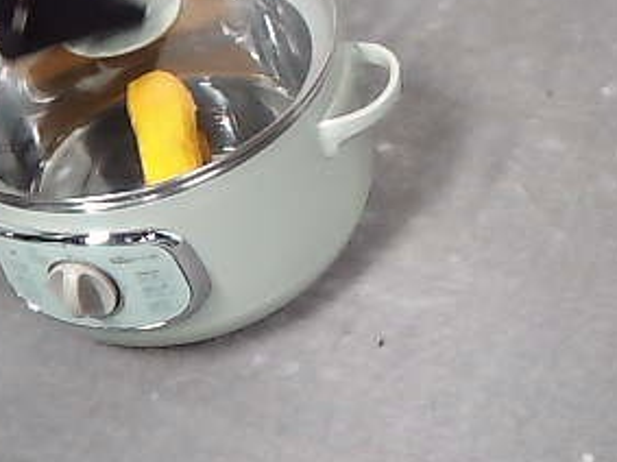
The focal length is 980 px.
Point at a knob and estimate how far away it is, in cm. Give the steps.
Location: (86, 290)
Edge pixels: (51, 289), (116, 289)
Span in the image = 116 - 51 = 65 px
True span ~ 3.6 cm
Depth = focal length * true span / span in the image = 980 * 3.6 / 65 = 54.3 cm
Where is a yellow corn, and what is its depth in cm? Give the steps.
Location: (173, 144)
Edge pixels: (136, 132), (195, 114)
Span in the image = sqrt((195 - 136)**2 + (132 - 114)**2) = 62 px
True span ~ 3.8 cm
Depth = focal length * true span / span in the image = 980 * 3.8 / 62 = 60.1 cm
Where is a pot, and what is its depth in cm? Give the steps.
Location: (129, 258)
Edge pixels: (116, 33), (284, 303)
Span in the image = sqrt((284 - 116)**2 + (303 - 33)**2) = 318 px
True span ~ 17.2 cm
Depth = focal length * true span / span in the image = 980 * 17.2 / 318 = 53.0 cm
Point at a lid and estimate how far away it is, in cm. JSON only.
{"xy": [33, 129], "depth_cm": 60.5}
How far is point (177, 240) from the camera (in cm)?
50.2
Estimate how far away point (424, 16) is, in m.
0.755
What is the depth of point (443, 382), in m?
0.547
